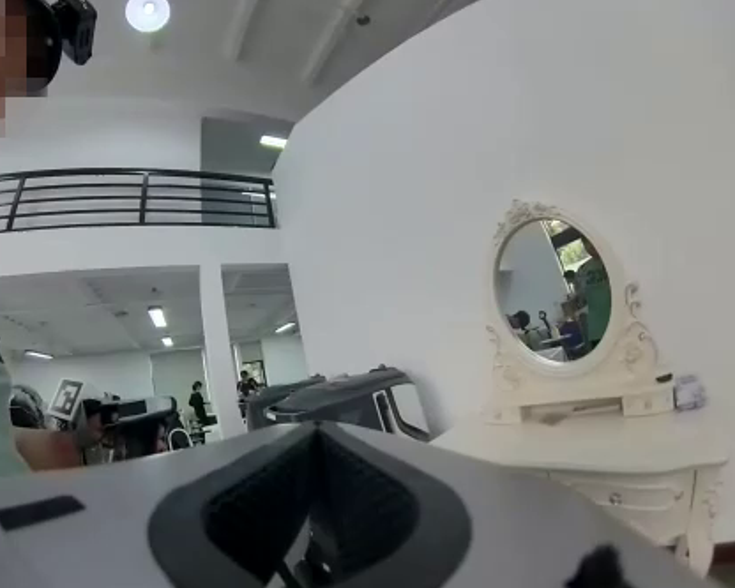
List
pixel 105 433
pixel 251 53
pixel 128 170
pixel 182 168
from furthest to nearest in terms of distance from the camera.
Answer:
pixel 251 53 > pixel 182 168 > pixel 128 170 > pixel 105 433

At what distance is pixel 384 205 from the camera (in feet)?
5.488

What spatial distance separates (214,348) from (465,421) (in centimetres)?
214.7

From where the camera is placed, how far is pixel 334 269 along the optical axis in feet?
7.093

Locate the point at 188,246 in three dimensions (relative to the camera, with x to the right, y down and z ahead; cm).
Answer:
(-182.1, -50.0, 232.2)

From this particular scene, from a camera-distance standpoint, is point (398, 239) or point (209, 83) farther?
point (209, 83)

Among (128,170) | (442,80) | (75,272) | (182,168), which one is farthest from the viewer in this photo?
(182,168)

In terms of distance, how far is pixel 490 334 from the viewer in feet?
3.905

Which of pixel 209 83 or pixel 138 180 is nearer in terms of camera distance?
pixel 138 180

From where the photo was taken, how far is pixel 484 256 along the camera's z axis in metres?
1.188

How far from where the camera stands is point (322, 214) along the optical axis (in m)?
2.252

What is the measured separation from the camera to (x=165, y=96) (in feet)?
9.210

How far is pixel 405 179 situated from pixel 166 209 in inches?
106.14

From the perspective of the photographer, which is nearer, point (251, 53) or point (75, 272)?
point (75, 272)

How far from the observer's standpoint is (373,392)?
1156 mm

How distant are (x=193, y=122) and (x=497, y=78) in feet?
13.535

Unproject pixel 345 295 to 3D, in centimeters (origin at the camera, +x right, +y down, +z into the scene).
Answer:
(-16.8, 1.4, 205.8)

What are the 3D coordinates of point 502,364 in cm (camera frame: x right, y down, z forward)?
(60.7, 31.0, 114.4)

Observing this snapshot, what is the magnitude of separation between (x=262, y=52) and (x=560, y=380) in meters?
5.947

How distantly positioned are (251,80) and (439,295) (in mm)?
4966

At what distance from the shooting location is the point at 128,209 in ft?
7.046

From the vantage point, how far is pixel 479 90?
1094mm

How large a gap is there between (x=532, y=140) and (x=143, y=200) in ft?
11.319
